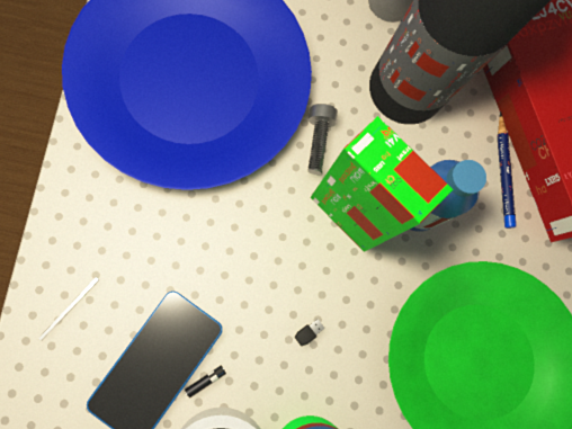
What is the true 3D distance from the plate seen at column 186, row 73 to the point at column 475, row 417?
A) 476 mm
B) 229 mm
A
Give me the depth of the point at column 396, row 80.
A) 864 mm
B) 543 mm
B
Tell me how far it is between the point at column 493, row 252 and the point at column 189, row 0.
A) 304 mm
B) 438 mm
B
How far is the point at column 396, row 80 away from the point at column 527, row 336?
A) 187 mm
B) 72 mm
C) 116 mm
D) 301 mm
D
